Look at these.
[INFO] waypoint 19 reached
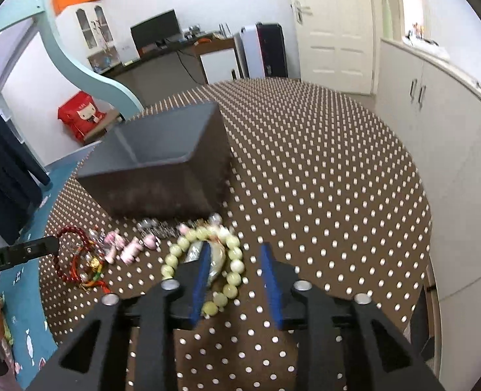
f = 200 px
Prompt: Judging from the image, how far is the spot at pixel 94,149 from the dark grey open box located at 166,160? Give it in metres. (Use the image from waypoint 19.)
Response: They're about 0.139 m apart.

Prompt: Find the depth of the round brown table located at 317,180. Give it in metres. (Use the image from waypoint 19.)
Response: Looks like 0.183 m.

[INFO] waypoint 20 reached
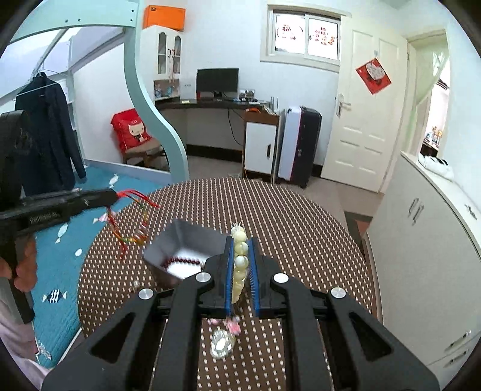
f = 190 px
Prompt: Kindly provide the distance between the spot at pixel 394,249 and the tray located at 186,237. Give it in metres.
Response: About 1.126 m, straight-line.

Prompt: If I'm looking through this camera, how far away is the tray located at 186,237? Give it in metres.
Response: It's roughly 0.307 m from the lens.

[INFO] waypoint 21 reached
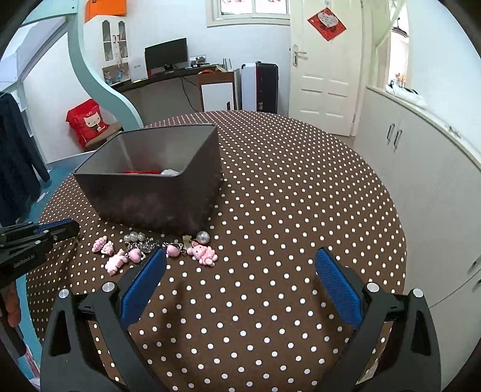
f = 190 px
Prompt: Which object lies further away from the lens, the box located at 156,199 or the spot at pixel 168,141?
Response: I think the spot at pixel 168,141.

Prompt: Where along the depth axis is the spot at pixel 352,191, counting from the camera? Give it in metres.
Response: About 0.196 m.

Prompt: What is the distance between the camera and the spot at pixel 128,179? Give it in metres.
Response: Somewhere near 0.122 m.

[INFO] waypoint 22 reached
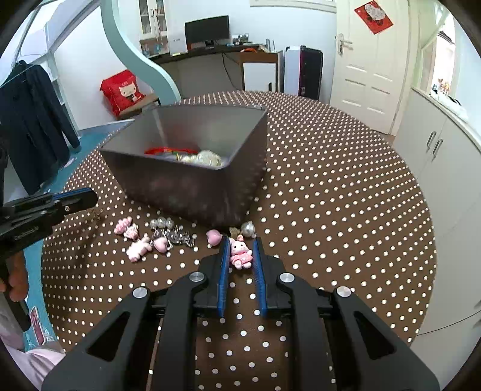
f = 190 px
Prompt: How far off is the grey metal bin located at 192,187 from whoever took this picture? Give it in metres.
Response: About 0.118 m.

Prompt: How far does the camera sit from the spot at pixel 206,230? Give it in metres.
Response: The depth is 0.154 m.

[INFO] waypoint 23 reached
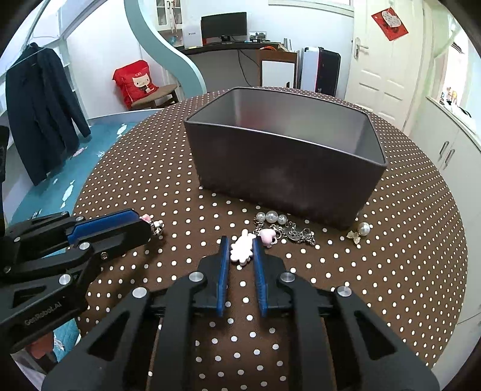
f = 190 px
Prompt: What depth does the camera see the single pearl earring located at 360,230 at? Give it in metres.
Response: About 0.126 m.

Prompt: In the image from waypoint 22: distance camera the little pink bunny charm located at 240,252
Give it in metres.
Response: About 0.132 m from the camera.

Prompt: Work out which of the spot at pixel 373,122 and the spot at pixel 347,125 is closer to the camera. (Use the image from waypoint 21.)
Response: Pretty sure it's the spot at pixel 373,122.

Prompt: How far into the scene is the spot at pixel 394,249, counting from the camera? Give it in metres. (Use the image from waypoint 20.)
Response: 0.775 m or so.

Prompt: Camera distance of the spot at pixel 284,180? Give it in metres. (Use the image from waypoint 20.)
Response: I'd estimate 1.903 m.

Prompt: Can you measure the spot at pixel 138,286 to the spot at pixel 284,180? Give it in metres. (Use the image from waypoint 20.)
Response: About 1.802 m.

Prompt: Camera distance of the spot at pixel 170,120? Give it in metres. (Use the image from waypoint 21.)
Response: Roughly 0.427 m from the viewpoint.

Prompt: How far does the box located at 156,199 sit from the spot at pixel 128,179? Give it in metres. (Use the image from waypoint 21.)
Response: Best guess: 0.028 m.

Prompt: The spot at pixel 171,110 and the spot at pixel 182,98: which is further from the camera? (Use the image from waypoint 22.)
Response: The spot at pixel 182,98 is further away.

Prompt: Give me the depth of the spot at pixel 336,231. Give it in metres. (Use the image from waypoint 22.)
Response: I'd estimate 0.143 m.

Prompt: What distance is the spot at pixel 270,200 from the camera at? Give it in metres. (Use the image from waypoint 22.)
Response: It's 0.171 m away.

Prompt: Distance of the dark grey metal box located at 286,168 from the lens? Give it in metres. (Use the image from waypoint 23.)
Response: That's 0.116 m.

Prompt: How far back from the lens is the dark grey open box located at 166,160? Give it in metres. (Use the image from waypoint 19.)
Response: It's roughly 0.130 m from the lens.

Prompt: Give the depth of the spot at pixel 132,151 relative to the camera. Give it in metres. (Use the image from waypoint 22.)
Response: I'd say 0.183 m.

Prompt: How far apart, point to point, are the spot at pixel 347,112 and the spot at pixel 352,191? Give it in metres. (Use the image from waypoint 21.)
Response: Roughly 2.170 m in a straight line.

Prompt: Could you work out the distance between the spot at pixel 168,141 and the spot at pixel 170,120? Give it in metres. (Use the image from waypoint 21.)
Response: Just about 0.280 m.

